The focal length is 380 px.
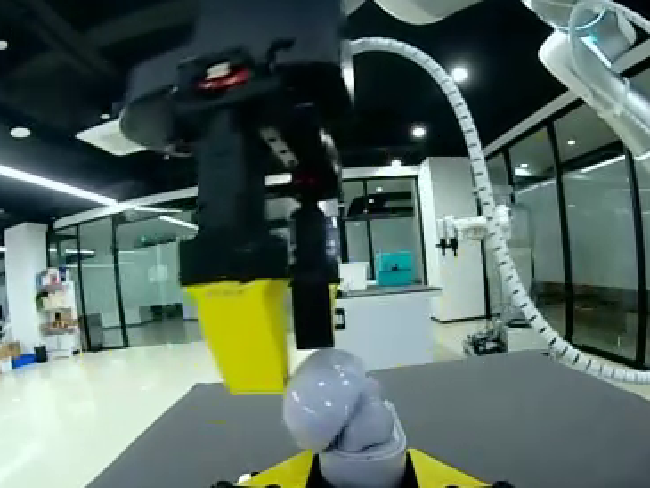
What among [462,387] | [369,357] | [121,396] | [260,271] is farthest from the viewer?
[121,396]

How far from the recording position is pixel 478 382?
1.698ft

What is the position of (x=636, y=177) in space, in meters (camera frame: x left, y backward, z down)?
(-2.227, -2.033, -0.624)

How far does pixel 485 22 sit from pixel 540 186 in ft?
6.09

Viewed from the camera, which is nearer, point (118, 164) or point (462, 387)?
point (462, 387)

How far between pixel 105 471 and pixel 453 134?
468.5 centimetres

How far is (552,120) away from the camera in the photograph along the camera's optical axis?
293.6 centimetres

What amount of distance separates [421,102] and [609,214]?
218.3 cm

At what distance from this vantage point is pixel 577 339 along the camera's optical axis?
2771 millimetres

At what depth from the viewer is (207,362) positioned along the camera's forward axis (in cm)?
368.8

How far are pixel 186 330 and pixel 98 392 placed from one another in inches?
81.68

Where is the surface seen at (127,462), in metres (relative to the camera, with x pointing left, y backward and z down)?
(0.245, -0.344, 0.240)

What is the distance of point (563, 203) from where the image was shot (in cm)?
301.2

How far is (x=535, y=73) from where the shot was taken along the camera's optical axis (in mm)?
2761

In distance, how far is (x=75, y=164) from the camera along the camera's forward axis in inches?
154.52

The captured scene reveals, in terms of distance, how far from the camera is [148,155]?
4277 millimetres

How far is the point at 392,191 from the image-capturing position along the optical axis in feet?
16.90

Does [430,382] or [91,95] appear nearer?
[430,382]

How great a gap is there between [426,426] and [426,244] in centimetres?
456.3

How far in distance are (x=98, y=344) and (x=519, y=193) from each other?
6.15 metres

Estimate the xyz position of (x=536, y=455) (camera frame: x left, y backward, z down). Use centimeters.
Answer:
(-19.7, -26.8, 19.2)

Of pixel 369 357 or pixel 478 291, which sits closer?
pixel 369 357

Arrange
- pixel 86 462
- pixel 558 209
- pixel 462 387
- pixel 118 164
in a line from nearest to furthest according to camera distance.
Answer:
pixel 462 387 → pixel 86 462 → pixel 558 209 → pixel 118 164
